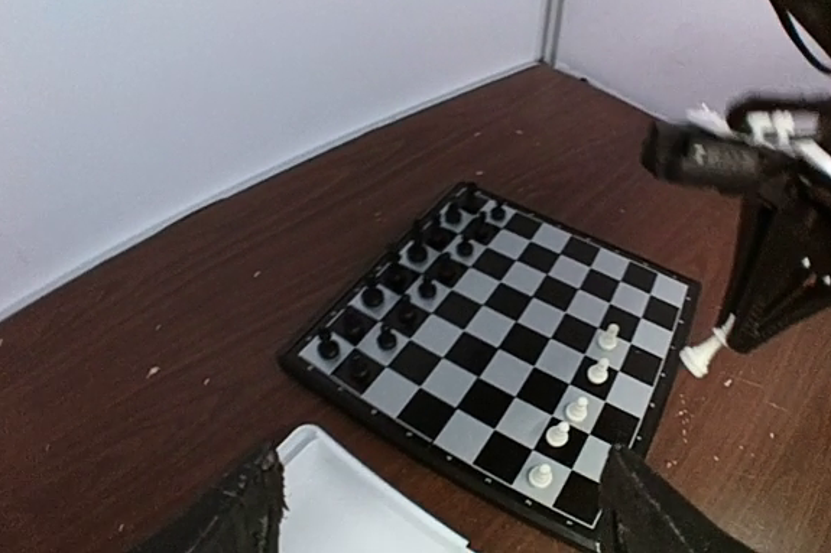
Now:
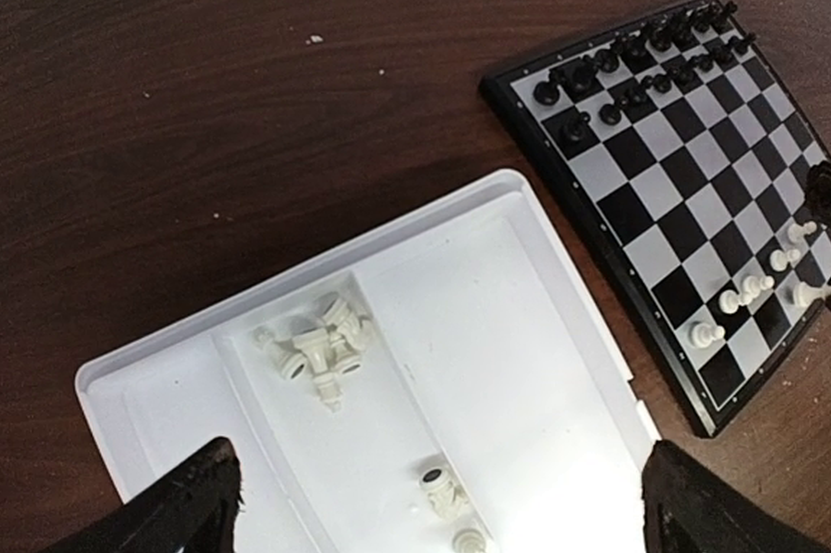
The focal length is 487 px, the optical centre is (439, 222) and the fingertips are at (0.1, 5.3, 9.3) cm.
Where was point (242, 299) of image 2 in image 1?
out of view
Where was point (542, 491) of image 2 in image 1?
out of view
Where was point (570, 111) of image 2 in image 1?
[352, 354]
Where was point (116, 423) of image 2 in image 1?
out of view
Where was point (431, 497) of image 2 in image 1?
out of view
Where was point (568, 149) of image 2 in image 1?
[360, 385]
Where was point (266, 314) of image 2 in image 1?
out of view
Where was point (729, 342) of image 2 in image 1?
[574, 468]
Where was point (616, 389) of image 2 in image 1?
out of view
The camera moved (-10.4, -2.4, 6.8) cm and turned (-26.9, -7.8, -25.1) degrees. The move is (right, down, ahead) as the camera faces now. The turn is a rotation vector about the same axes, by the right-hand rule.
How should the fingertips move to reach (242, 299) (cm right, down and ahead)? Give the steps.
Match in image 1: out of view, so can't triangulate
Depth by eye: about 22.4 cm
Right of the camera: about -9.7 cm
Down from the camera: about 3.8 cm
Offset = (right, down, depth) - fingertips = (-9.7, 3.8, 22.4) - (0.1, 5.3, 9.3) = (-9.8, -1.5, 13.1) cm
Between the fingers? no
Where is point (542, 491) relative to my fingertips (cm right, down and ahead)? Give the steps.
Match in image 1: out of view, so can't triangulate
Depth by eye: about 24.8 cm
Right of the camera: about 6.0 cm
Down from the camera: about 15.6 cm
Offset = (right, down, depth) - fingertips = (6.0, 15.6, 24.8) - (0.1, 5.3, 9.3) = (5.9, 10.3, 15.5) cm
Between the fingers? no
